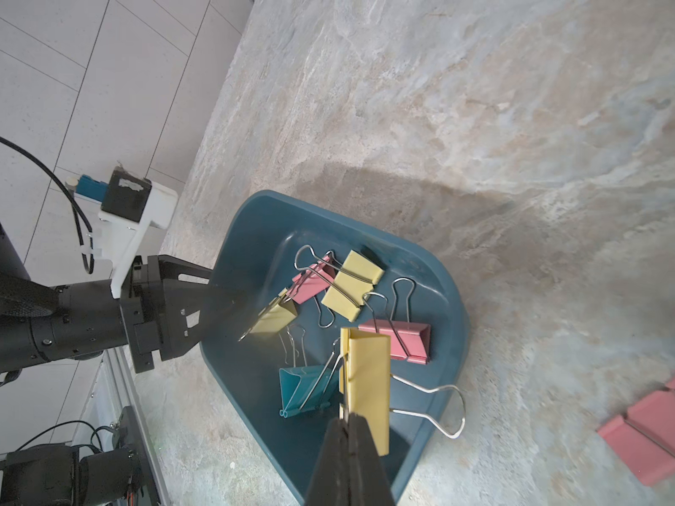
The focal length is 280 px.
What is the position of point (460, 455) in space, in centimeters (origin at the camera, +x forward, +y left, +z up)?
(17.6, -8.1, -12.3)

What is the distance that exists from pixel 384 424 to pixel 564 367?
115 millimetres

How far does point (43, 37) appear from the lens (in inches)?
18.61

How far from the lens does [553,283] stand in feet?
0.547

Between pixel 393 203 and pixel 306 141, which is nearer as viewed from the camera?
pixel 393 203

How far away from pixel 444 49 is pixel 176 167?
576 mm

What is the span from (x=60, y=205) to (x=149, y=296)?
0.472 m

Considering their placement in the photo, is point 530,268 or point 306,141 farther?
point 306,141

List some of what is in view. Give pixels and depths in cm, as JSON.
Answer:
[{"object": "yellow binder clip", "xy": [366, 381], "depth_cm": 11.8}]

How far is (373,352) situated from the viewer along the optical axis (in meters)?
0.120

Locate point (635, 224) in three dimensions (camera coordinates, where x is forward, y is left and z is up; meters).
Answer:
(0.150, -0.162, 0.015)

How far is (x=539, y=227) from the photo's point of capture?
0.178 meters

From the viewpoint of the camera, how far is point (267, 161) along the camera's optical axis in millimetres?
400

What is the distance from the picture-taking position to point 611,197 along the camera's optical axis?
16.0 cm

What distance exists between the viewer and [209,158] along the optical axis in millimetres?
523

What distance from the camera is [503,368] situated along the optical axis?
173 millimetres

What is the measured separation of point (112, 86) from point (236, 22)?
263 millimetres

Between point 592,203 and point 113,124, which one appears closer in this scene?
point 592,203
